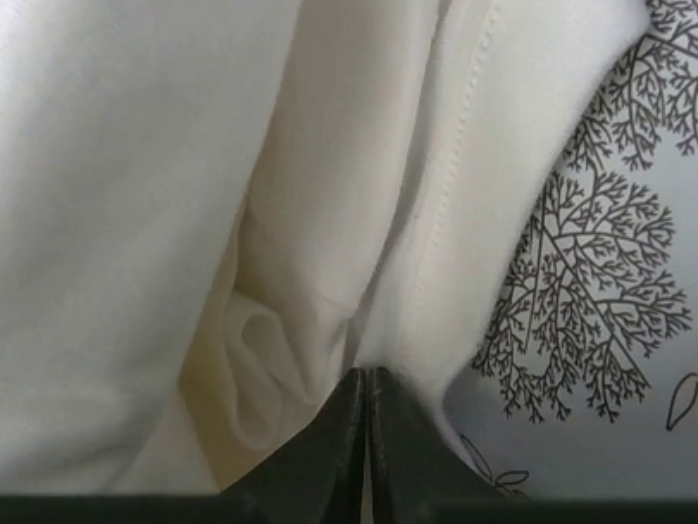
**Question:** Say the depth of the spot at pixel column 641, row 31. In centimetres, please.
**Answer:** 9.5

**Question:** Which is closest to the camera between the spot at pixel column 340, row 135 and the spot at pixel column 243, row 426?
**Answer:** spot at pixel column 340, row 135

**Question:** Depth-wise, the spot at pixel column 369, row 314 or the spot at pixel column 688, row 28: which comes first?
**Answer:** spot at pixel column 688, row 28

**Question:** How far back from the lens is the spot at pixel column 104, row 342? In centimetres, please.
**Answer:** 9.9

